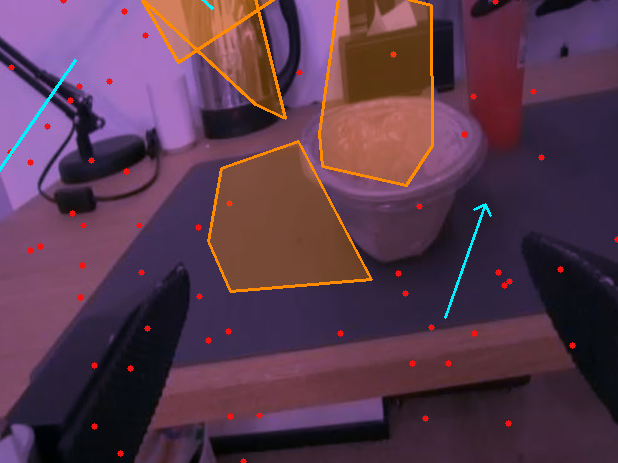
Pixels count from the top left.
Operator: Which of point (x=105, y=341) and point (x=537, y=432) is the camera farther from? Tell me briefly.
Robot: Looks like point (x=537, y=432).
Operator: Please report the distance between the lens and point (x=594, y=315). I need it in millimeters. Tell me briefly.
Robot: It's 90 mm away.
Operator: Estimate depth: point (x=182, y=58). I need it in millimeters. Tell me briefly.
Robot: It's roughly 844 mm from the lens.
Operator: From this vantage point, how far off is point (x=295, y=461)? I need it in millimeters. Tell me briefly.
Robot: Maybe 1154 mm.
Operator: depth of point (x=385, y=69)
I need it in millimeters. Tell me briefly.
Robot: 724 mm from the camera.
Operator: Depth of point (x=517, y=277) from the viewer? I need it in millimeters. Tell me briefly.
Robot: Estimated at 280 mm.
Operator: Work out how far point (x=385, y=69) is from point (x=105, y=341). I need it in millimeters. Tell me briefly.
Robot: About 708 mm, straight-line.
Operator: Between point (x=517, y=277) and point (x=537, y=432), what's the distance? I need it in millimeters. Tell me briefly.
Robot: I get 1036 mm.
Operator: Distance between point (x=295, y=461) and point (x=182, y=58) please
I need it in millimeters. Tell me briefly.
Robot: I get 852 mm.
